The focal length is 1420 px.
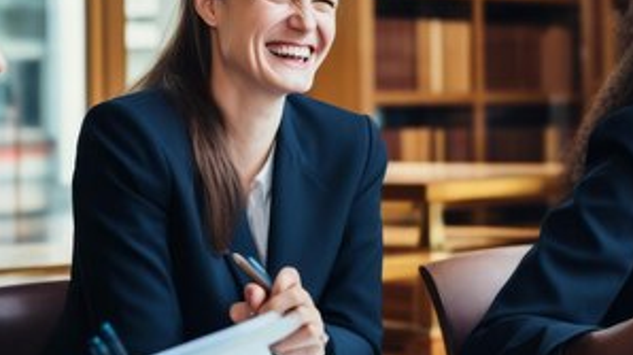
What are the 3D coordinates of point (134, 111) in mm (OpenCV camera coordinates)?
(-260, -94, 2040)

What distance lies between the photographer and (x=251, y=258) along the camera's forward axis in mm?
2024

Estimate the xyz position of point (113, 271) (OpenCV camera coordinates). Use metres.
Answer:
(-0.28, 0.13, 1.95)

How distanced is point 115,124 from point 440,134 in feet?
11.4

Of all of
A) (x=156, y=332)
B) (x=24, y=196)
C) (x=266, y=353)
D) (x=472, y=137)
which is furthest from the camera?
(x=472, y=137)

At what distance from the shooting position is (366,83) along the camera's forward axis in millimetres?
5048

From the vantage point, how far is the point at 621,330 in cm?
169

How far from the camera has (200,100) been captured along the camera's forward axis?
2.12 meters

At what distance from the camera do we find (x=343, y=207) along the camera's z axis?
2108 mm

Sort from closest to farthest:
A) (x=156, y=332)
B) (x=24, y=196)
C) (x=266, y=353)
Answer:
(x=266, y=353) < (x=156, y=332) < (x=24, y=196)

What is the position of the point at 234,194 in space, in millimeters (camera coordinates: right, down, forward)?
(-116, 24, 2030)

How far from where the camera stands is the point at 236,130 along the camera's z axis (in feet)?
6.94

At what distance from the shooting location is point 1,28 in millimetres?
4318

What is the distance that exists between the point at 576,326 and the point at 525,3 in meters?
4.07

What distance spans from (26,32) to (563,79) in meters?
2.41

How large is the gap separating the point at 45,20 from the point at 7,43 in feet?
0.48

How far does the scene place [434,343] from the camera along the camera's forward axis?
13.4ft

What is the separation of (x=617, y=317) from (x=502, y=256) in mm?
190

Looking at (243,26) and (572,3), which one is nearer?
(243,26)

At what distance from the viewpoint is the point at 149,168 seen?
78.5 inches

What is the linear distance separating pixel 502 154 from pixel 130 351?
383cm

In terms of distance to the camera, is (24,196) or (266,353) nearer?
(266,353)
